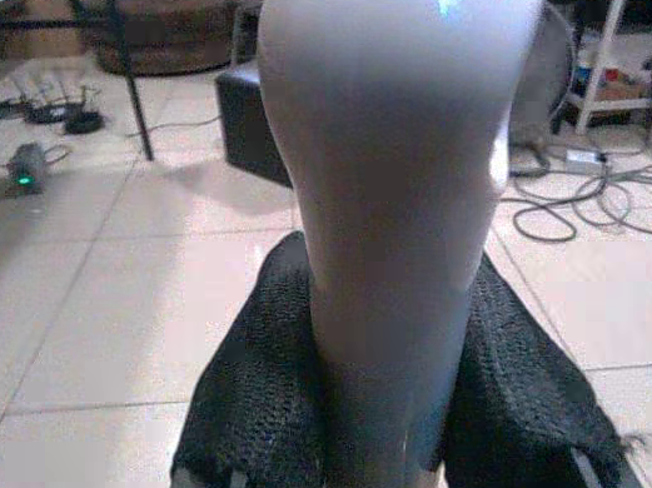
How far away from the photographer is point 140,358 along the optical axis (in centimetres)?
96.5

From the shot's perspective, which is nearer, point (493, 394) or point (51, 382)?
point (493, 394)

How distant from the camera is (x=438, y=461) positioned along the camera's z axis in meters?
0.077

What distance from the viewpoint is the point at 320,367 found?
0.065 metres

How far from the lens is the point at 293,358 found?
0.063m

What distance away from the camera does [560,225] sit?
1.268 m

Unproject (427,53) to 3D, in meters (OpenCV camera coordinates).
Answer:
(0.012, -0.022, 0.057)

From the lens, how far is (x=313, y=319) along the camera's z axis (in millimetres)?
66

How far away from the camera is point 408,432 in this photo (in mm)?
62

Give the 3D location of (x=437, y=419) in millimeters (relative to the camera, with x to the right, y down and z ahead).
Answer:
(14, 22, 65)

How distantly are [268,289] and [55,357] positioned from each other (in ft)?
3.461

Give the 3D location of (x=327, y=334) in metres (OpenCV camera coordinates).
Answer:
(0.000, 0.011, 0.064)

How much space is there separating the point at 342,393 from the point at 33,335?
1.130m

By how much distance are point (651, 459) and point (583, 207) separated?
71.2cm

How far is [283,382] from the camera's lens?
61mm

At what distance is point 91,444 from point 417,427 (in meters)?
0.916

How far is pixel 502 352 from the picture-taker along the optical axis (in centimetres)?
6.5

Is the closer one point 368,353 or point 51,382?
point 368,353
